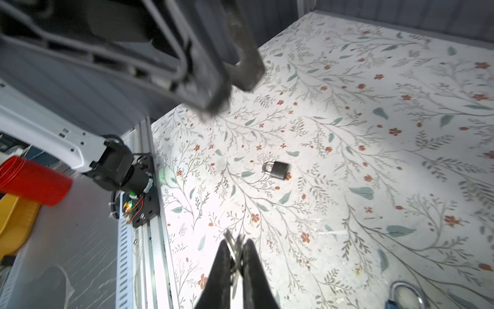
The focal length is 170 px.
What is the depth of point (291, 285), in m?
0.25
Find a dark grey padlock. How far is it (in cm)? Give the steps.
Position in the image: (278, 172)
Endpoints: (262, 166), (287, 172)
Size in the image = √((287 - 262)² + (172 - 166)²) = 26 px
True size ≈ 5.5 cm
Distance from the camera = focal length · true size / size in the image = 170 · 5.5 / 26 = 36.0 cm
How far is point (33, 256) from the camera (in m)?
0.49
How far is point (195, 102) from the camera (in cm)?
6.1
